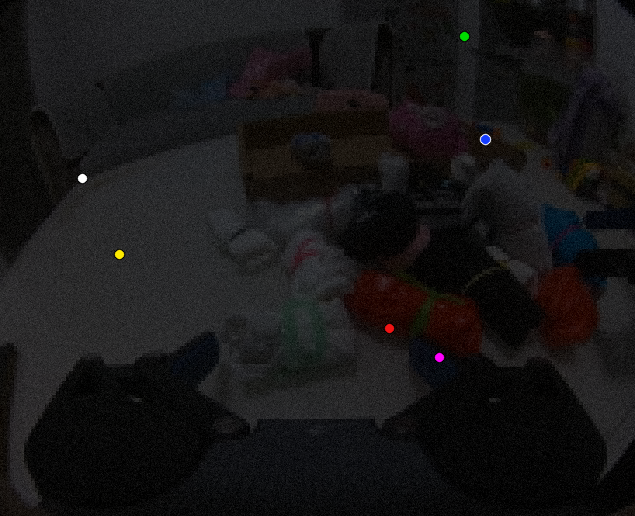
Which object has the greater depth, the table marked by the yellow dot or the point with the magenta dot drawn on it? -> The table marked by the yellow dot.
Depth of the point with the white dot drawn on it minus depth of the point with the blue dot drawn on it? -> 596 millimetres.
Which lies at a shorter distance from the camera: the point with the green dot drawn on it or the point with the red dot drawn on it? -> The point with the red dot drawn on it.
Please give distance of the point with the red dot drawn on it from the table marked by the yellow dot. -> 256 millimetres.
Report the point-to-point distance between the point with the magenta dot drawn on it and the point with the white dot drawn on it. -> 1371 millimetres.
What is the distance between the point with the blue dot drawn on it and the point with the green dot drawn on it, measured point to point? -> 1354 millimetres.
